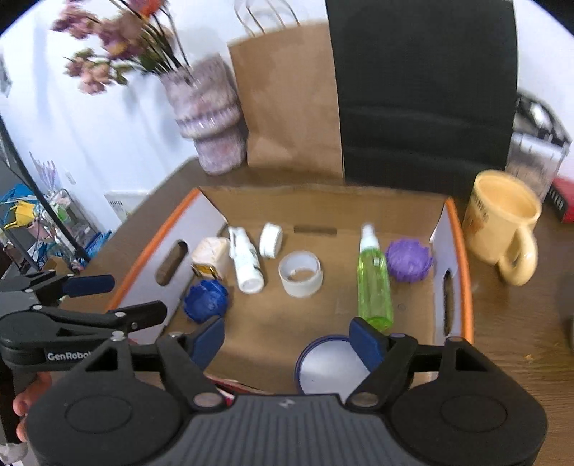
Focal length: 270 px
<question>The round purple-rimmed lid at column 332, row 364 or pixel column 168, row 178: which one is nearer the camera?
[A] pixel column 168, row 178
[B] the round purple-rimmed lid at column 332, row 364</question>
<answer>[B]</answer>
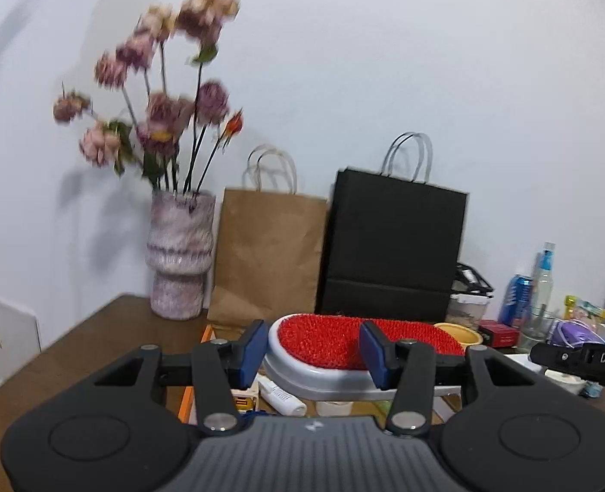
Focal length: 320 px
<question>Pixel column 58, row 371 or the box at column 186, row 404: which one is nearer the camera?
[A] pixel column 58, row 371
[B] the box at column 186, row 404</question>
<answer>[B]</answer>
